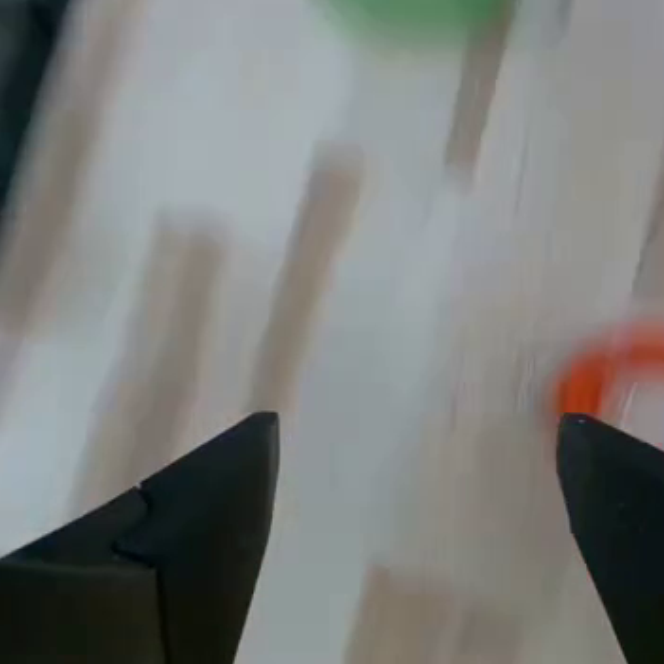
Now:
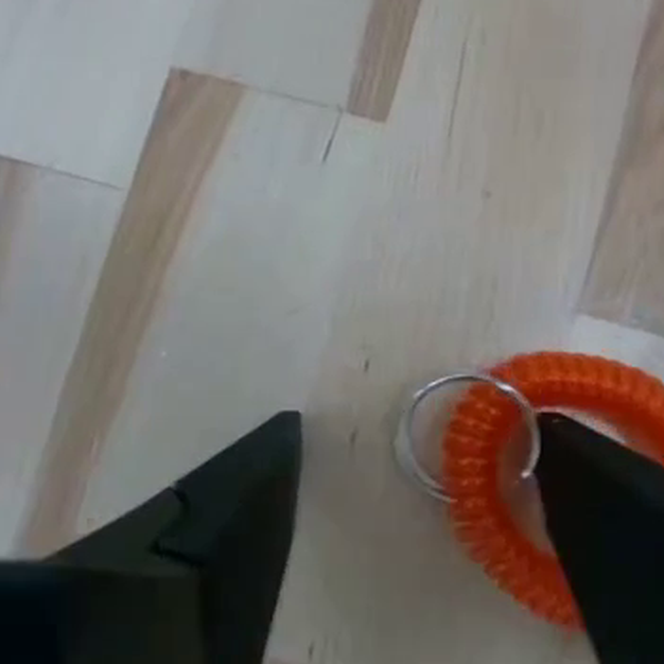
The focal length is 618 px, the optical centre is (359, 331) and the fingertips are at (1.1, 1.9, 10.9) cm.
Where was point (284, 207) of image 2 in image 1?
[398, 247]
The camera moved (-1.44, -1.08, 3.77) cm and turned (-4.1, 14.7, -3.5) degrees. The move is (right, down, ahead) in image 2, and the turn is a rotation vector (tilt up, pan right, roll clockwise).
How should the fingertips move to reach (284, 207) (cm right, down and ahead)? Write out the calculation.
Match in image 1: (398, 247)
Lens distortion: small
Corrected for the turn = (398, 247) rotated by (4.1, -14.7, 3.5) degrees = (244, 197)
Parallax in x = 244 - 284 = -40 px
Pixels from centre = 244 - 359 = -115 px
Depth = (focal length * move right - pixels from centre * move ahead) / parallax = (618 * (-1.44) - (-115) * 3.77) / (-40) = (-889.92 - (-433.55)) / (-40) = -456.37 / (-40) = 11.4 cm
Right of the camera = (x - centre x) * depth / focal length = (284 - 359) * 11.4 / 618 = -1.4 cm
Down from the camera = (y - centre y) * depth / focal length = (207 - 331) * 11.4 / 618 = -2.3 cm
Offset = (right, down, depth) - fingertips = (-1.4, -2.3, 11.4) - (1.1, 1.9, 10.9) = (-2.5, -4.2, 0.5) cm
Would closing now pinch that exact spot? no
